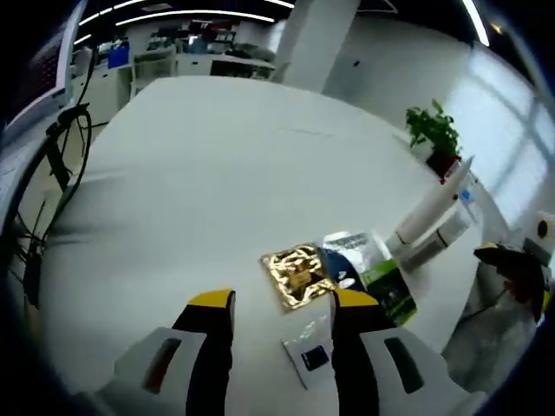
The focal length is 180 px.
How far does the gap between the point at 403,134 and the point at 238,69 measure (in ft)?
8.616

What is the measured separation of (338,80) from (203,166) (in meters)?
3.687

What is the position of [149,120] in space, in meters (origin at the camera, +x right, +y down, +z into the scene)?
(-0.303, -0.198, 0.308)

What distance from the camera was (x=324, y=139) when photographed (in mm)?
449

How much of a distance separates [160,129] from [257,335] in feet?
1.280

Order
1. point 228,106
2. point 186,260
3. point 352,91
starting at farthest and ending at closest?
1. point 352,91
2. point 228,106
3. point 186,260

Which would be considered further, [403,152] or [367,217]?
[403,152]

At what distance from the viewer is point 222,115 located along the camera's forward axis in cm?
39.2

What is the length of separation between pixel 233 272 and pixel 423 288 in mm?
294

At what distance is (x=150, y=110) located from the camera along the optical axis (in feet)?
1.128

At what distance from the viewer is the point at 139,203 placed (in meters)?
0.180

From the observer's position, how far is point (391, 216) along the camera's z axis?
31.0 centimetres

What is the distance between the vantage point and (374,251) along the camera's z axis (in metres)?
0.231

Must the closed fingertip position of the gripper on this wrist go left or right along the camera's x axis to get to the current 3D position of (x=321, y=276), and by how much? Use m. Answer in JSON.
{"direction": "right", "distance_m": 0.047}

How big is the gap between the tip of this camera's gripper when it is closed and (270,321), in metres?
0.059

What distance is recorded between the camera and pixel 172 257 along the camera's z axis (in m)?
0.156

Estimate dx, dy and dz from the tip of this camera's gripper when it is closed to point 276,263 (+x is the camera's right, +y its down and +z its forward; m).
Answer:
(-0.003, 0.009, 0.064)

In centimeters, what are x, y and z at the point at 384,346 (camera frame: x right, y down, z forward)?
(3.9, 5.3, 4.6)

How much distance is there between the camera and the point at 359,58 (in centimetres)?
223.7

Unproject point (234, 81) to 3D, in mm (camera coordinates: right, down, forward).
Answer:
(-221, -597, 703)

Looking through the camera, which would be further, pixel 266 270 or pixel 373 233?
pixel 373 233

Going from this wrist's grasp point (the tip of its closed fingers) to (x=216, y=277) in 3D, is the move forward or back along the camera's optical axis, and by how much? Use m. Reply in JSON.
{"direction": "forward", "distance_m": 0.035}

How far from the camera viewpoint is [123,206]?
0.168 meters

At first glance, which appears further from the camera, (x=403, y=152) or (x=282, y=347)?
(x=403, y=152)

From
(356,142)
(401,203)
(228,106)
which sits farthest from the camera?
(356,142)

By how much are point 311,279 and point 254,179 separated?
0.160 meters

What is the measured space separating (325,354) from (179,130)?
424mm
